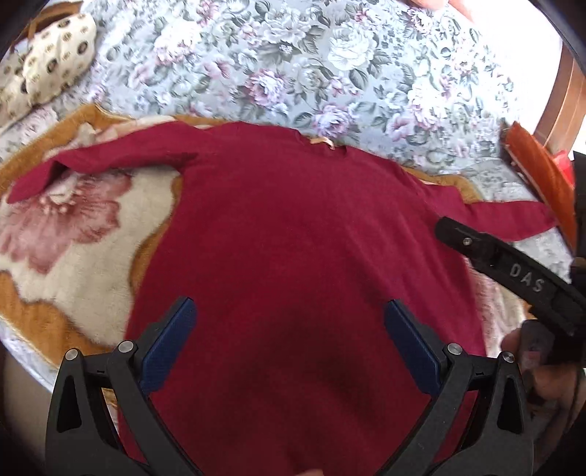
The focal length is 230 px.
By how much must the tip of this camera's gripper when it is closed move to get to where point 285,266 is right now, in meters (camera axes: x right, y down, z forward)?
(-0.003, -0.014, 0.050)

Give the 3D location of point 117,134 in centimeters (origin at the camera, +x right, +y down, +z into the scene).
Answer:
(-31.9, -19.3, 29.1)

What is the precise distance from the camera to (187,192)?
0.22 m

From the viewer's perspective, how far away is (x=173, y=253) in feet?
0.55

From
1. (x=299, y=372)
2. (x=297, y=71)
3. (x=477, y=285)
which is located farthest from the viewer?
(x=297, y=71)

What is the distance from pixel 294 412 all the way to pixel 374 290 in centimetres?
12.0

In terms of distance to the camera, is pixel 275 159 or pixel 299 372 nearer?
pixel 299 372

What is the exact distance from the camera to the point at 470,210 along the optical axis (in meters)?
0.36

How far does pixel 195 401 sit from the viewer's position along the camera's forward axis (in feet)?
0.34

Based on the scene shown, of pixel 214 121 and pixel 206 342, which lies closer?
pixel 206 342

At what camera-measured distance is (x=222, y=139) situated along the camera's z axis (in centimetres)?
30.2

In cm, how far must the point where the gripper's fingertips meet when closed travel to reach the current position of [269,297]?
3.4

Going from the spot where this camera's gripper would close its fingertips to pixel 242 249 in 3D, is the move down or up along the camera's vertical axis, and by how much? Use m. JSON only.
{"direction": "up", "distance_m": 0.026}

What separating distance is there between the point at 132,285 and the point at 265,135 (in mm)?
312

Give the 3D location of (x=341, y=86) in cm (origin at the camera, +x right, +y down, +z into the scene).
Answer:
(10.5, -31.5, 37.9)

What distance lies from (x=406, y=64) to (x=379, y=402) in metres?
0.61

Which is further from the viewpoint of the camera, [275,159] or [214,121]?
[214,121]

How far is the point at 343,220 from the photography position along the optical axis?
0.774 ft

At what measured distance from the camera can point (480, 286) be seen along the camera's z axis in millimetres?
230

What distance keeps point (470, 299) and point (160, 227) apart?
0.34 meters

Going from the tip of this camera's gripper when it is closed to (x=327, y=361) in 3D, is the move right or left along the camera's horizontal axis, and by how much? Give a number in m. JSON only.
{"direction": "right", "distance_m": 0.026}

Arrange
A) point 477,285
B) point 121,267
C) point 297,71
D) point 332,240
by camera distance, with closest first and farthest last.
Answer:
point 121,267, point 332,240, point 477,285, point 297,71

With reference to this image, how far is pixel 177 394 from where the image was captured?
10.4cm

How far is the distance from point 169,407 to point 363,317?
15.7cm

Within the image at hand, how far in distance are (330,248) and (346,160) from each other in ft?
0.74

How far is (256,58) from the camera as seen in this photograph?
1.134ft

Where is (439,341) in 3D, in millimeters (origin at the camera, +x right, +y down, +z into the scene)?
(59, 40, 68)
